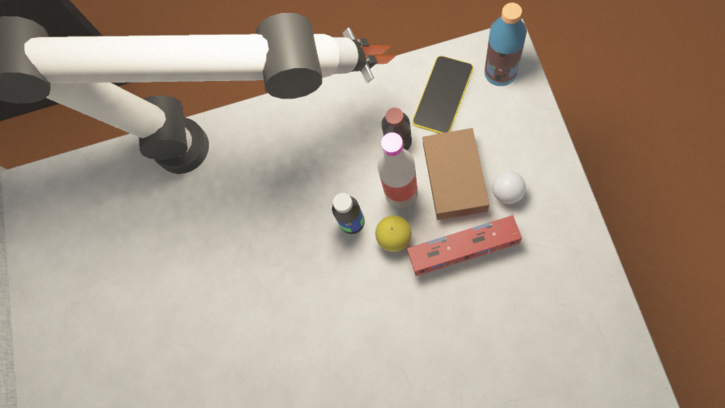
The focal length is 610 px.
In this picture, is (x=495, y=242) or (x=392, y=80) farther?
(x=392, y=80)

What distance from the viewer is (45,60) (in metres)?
0.814

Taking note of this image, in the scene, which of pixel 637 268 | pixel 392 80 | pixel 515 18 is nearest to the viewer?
pixel 515 18

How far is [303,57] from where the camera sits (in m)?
0.813

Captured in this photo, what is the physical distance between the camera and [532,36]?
2107mm

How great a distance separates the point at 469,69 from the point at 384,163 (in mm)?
330

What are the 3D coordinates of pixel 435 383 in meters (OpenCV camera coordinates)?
(0.120, 0.293, 1.005)

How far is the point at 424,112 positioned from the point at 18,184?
0.805 metres

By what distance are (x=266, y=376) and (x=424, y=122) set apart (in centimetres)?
53.0

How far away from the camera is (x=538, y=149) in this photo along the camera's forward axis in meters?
1.102

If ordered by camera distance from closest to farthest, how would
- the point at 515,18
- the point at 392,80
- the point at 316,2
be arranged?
the point at 515,18, the point at 392,80, the point at 316,2

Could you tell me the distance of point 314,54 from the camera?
831 millimetres

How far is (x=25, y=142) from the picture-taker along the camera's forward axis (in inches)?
87.56

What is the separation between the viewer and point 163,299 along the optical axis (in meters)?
1.102

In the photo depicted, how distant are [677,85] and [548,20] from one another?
18.58 inches

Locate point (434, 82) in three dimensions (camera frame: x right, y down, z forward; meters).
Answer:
(0.136, -0.229, 1.157)

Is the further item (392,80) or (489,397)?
(392,80)

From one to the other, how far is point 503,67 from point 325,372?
61.0 cm

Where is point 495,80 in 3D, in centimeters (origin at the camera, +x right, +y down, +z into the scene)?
(24.5, -22.7, 113.1)

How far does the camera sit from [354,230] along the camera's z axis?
1.074 m

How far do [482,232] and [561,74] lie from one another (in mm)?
1222

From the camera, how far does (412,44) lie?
215.3 cm

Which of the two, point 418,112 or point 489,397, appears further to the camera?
point 418,112
